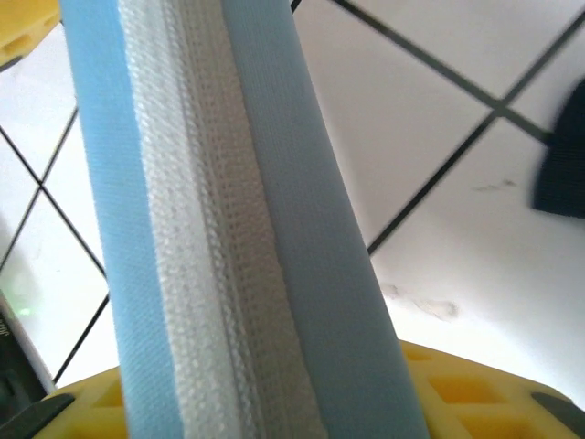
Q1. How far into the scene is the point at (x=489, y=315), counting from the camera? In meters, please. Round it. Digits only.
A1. 0.13

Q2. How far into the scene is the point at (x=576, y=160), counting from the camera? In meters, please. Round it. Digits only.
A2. 0.12

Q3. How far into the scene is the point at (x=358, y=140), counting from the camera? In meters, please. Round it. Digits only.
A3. 0.15

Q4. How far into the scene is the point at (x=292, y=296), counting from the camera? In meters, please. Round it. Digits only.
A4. 0.05

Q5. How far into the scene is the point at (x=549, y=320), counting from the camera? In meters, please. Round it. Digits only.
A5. 0.13

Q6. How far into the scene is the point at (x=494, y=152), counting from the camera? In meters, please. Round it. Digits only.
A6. 0.13

